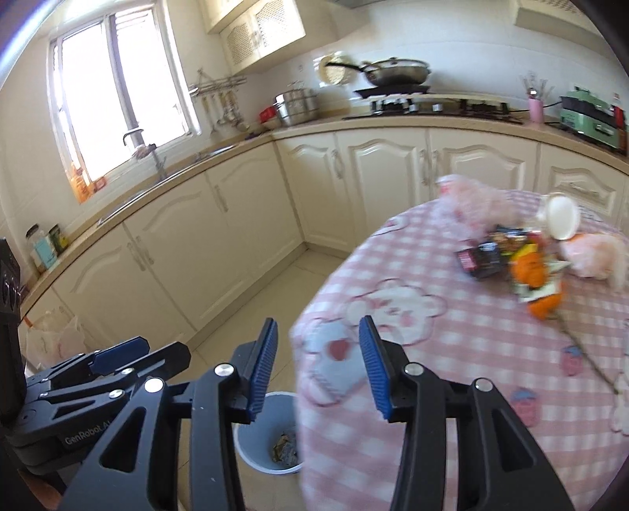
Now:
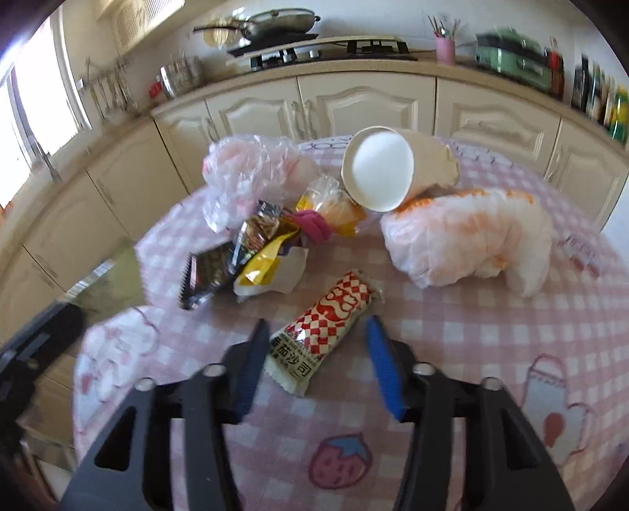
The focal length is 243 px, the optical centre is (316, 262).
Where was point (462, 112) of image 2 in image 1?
[556, 173]
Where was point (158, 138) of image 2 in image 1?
[276, 160]
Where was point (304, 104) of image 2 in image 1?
[432, 154]
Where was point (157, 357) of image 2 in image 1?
[449, 317]
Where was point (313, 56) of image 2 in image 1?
[437, 110]
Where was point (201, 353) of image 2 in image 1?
[489, 312]
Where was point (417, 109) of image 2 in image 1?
[524, 169]
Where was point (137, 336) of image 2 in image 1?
[416, 304]
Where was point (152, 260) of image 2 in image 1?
[400, 252]
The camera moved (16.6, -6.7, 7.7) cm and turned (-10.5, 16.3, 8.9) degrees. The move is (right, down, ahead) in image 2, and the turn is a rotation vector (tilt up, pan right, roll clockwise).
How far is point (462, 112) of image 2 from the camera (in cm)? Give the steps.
In image 1: (556, 173)
Lens distortion: too large to triangulate
Estimated depth ≈ 48.3 cm
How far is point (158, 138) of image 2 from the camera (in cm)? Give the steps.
In image 1: (276, 160)
Lens distortion: too large to triangulate
Estimated depth ≈ 92.0 cm
